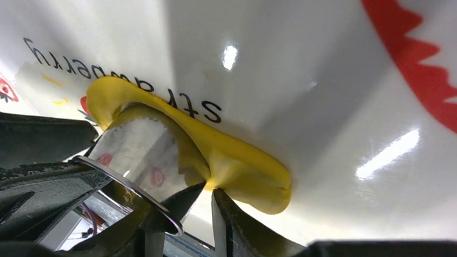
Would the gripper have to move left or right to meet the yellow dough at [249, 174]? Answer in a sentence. In the photo, the yellow dough at [249, 174] is found to the right of the gripper.
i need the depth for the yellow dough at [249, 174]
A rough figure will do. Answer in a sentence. In this image, the depth of the yellow dough at [249, 174] is roughly 4in.
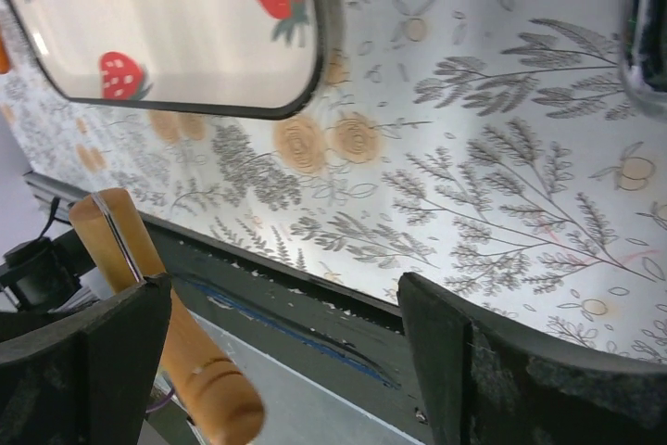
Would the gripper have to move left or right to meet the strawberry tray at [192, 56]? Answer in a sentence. In the photo, the strawberry tray at [192, 56] is found to the left of the gripper.
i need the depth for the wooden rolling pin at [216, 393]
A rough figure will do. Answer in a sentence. In this image, the depth of the wooden rolling pin at [216, 393] is roughly 7in.
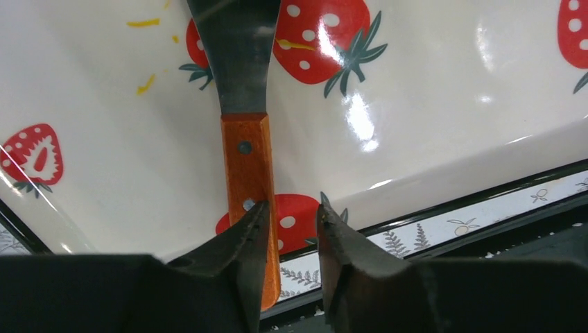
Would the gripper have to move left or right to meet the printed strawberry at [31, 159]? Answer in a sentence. In the photo, the printed strawberry at [31, 159] is found to the left of the gripper.
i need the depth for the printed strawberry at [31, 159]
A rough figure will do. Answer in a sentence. In this image, the depth of the printed strawberry at [31, 159] is roughly 6in.
